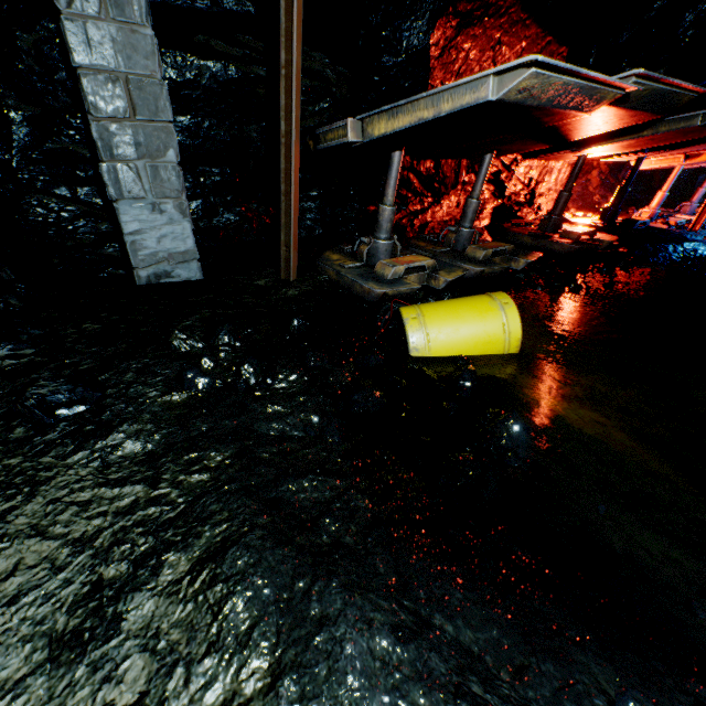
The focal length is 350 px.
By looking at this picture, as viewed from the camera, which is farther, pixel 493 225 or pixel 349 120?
pixel 493 225

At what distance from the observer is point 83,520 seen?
5.80 ft

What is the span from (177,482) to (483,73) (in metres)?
3.40

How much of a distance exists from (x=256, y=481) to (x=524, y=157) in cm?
782

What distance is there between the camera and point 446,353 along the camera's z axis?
12.1 feet

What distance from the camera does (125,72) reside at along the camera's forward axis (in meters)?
3.64

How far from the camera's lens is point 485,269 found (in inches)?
205

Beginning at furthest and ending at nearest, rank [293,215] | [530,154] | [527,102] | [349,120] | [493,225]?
[493,225] > [530,154] > [293,215] > [349,120] > [527,102]

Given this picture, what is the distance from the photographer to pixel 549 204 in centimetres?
1055

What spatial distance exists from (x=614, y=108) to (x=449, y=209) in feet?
16.5

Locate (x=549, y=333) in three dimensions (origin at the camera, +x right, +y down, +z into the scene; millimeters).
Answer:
(2353, -231, 4219)

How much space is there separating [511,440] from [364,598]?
152cm

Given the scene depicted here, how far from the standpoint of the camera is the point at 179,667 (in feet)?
4.04

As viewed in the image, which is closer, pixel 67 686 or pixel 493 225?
pixel 67 686

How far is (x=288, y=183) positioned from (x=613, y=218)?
878 centimetres

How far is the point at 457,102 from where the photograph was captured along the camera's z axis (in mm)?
2805

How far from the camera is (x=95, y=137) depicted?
3707 mm

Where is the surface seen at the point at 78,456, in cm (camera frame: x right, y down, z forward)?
(-165, 62, 213)

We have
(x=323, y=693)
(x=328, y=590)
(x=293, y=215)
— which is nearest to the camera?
(x=323, y=693)

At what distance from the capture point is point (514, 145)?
16.4 ft

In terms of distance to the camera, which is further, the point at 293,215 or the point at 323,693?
the point at 293,215

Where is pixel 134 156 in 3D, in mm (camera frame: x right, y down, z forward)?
(-2452, -2205, 3953)

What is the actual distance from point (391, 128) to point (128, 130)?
2850 millimetres
